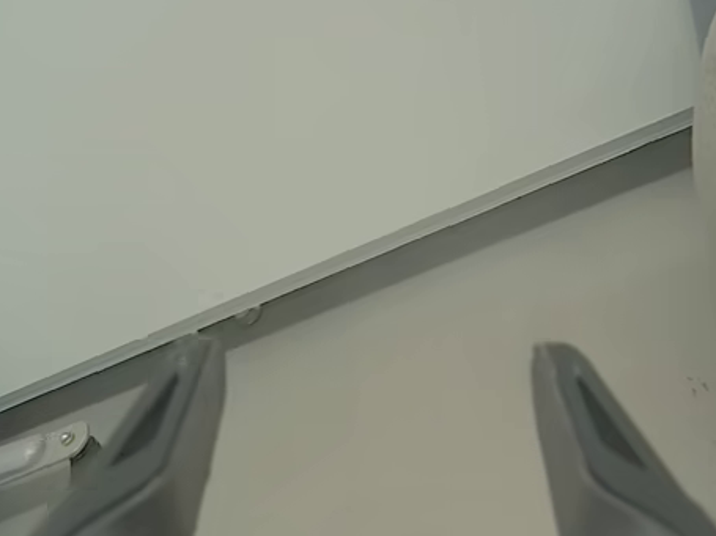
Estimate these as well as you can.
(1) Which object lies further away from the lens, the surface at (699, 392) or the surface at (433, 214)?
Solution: surface at (433, 214)
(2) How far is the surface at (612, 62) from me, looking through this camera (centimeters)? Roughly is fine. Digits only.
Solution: 69
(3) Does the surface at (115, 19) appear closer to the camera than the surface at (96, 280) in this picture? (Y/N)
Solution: Y
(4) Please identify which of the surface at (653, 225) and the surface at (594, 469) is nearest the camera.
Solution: surface at (594, 469)
